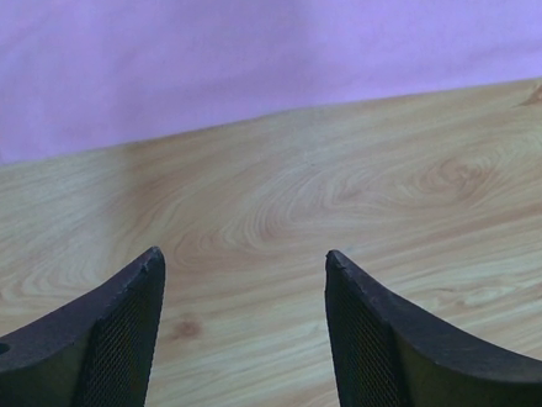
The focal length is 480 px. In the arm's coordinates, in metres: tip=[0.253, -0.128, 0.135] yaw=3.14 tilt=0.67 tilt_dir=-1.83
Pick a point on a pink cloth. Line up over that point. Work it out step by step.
Pink cloth: pixel (84, 24)
Where the gripper would land: (201, 185)
Error right in the image: about -0.057 m
Error up in the image: about 0.084 m
Image right, in the arm's axes = (cos(yaw), sin(yaw)) = (cos(3.14), sin(3.14)) = (-1.000, 0.002)
Image up, in the arm's axes = (-sin(yaw), cos(yaw)) = (-0.002, -1.000)
Move = error right * image right + error up * image up = -0.057 * (-1.000, 0.002) + 0.084 * (-0.002, -1.000) = (0.057, -0.084) m
New position = tip + move = (0.253, -0.128) + (0.057, -0.084) = (0.310, -0.212) m
Length of the move = sqrt(0.057^2 + (-0.084)^2) = 0.102 m
Lined up to begin with (within 0.02 m)? 0.102 >= 0.02, so no
